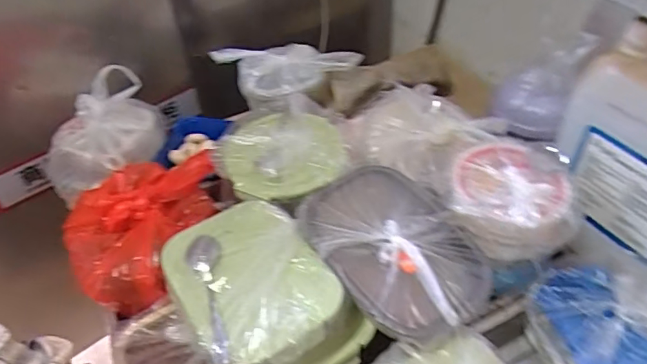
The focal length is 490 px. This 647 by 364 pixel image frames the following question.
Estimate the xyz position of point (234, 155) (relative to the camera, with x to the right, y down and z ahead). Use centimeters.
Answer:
(-11.7, -3.5, 64.6)

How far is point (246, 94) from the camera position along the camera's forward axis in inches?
31.82

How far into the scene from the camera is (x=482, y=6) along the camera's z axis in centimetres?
96.4

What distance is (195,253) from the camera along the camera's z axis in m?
0.548

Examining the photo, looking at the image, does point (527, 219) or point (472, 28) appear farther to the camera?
point (472, 28)

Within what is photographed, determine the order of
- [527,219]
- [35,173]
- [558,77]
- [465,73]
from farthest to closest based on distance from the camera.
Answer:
[465,73] → [35,173] → [558,77] → [527,219]

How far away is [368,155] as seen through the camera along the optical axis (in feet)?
2.076

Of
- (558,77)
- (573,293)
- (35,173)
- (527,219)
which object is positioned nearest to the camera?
(527,219)

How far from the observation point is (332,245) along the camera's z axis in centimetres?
54.5

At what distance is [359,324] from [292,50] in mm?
501

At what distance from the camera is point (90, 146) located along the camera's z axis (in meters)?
0.705

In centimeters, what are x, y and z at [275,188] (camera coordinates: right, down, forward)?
(-6.1, 0.8, 62.5)

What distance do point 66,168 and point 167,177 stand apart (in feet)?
0.618

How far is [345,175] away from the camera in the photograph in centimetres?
60.6

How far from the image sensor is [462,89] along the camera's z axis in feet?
3.088

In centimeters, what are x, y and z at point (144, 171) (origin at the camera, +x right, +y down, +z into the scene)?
(-24.1, -1.4, 66.5)

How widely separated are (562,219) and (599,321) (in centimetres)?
12.6

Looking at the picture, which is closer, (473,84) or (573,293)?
(573,293)

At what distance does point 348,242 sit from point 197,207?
22.2 centimetres

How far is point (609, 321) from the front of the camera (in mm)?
544

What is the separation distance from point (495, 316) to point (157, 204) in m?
0.442

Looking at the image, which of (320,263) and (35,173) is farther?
(35,173)

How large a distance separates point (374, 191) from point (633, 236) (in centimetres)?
30.9
